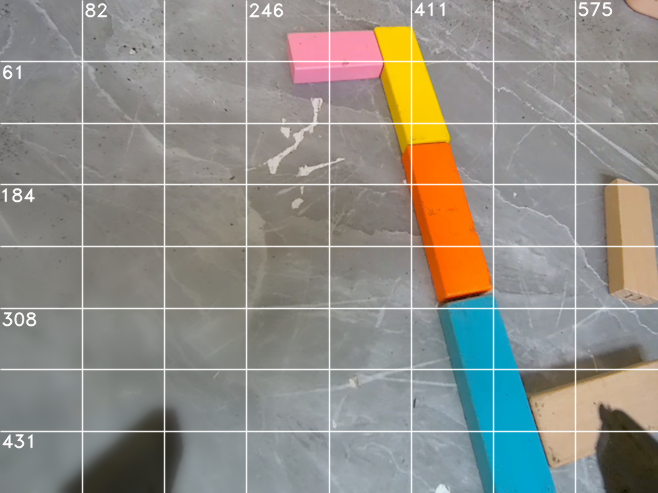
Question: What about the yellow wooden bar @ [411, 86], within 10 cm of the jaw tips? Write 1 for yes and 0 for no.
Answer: 0

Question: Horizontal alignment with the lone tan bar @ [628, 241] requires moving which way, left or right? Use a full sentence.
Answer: In this image, the lone tan bar @ [628, 241] sits on the gripper's right.

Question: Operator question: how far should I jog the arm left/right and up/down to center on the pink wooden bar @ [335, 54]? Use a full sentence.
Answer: For the TCP to aim directly at the pink wooden bar @ [335, 54], the required in-plane correction is 2.9 cm left and 3.6 cm up.

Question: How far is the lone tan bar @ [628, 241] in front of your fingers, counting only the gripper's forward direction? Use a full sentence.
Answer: Looking down the gripper's axis, the fingertips are behind the lone tan bar @ [628, 241] by 16.8 cm.

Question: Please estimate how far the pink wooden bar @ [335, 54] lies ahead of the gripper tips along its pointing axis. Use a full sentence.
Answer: Moving straight along its axis, the tool tip reaches the level of the pink wooden bar @ [335, 54] after 22.7 cm.

